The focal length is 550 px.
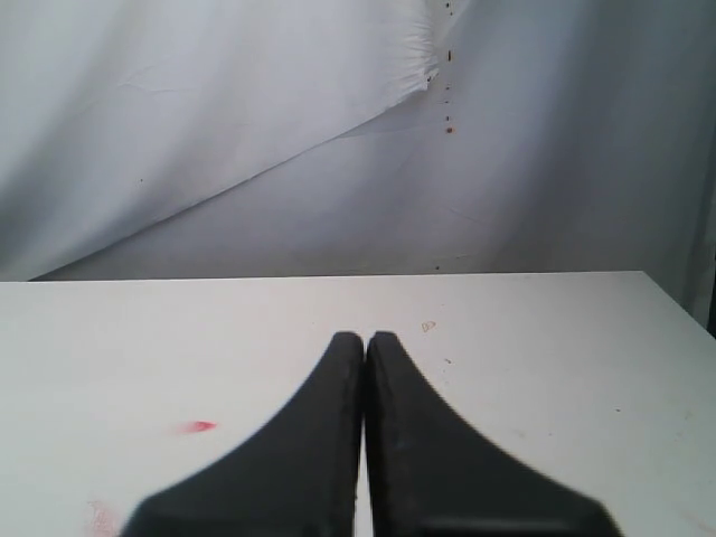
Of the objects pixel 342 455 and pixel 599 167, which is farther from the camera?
pixel 599 167

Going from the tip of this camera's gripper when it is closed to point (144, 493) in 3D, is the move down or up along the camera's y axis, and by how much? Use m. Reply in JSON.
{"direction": "down", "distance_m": 0.145}

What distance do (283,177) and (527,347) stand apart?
44.0cm

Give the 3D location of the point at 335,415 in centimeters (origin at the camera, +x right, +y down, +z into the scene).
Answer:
(-0.3, 2.5, 8.1)

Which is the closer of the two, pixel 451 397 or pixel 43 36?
pixel 451 397

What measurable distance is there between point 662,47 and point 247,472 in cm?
88.6

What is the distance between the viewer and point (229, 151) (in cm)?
80.7

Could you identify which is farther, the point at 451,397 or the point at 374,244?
the point at 374,244

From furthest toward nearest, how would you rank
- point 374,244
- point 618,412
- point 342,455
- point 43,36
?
point 374,244
point 43,36
point 618,412
point 342,455

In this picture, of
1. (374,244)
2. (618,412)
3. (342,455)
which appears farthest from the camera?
(374,244)

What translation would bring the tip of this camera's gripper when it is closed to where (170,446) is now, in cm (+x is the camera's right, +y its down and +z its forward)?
(-15.2, 12.8, 32.9)

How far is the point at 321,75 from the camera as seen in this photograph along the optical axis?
0.774m

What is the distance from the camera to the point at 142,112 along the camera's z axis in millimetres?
770

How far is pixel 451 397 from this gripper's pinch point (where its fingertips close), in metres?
0.401

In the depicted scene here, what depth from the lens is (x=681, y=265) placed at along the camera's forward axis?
897 mm

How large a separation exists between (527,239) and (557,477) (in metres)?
0.539

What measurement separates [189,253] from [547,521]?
865 mm

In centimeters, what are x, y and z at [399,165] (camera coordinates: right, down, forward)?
(6.6, -12.5, 84.1)

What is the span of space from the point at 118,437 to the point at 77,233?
1.541 ft

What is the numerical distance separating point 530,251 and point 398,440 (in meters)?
0.881

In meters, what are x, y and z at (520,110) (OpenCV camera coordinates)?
(0.242, -0.201, 0.818)

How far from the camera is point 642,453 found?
1.415 feet

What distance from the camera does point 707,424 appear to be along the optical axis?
18.12 inches

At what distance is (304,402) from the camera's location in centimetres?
8.5

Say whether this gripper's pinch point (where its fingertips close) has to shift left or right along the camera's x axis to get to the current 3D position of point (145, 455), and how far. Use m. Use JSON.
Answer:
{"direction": "left", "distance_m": 0.168}

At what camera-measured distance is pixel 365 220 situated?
87.3 cm

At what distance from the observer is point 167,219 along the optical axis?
2.767ft
